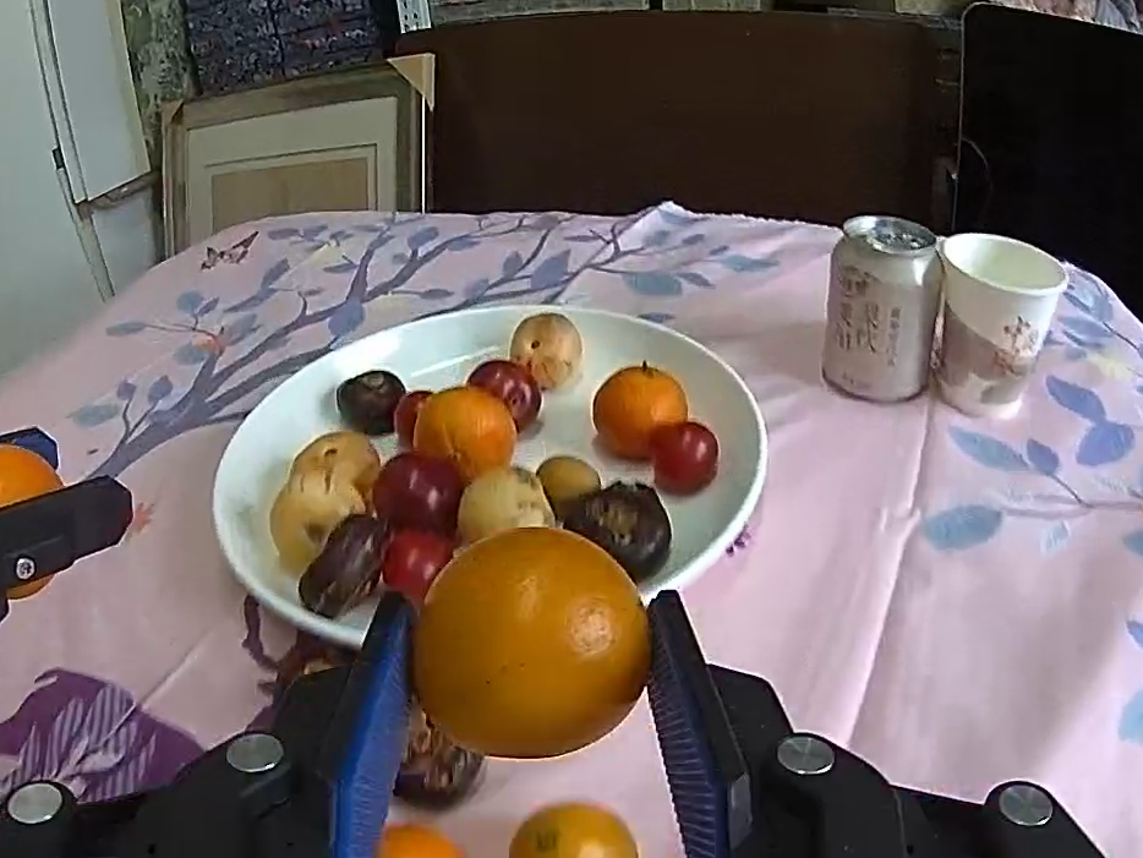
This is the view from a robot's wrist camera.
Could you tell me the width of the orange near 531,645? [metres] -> 0.035 m
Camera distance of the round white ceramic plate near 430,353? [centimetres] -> 43.9 cm
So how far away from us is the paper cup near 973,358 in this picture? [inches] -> 13.7 in
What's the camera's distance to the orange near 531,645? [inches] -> 4.0 in
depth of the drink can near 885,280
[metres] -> 0.351 m
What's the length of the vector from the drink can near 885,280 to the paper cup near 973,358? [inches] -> 2.5 in
